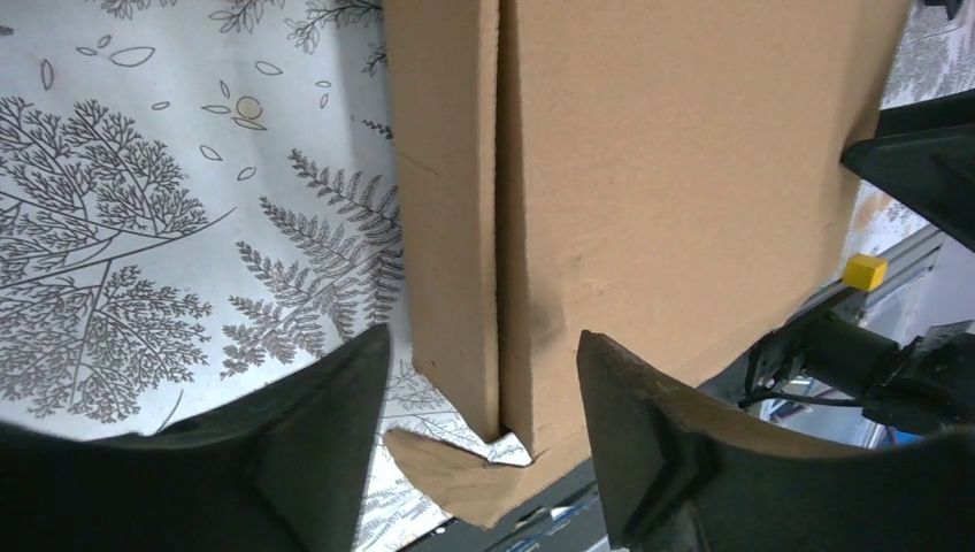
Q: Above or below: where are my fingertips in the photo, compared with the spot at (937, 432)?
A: The fingertips appear above the spot at (937, 432) in the photo.
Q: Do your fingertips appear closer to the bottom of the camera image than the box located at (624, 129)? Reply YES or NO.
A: YES.
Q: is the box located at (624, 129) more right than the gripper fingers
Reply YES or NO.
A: YES
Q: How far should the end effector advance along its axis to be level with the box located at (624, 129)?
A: That'd be 3.9 cm.
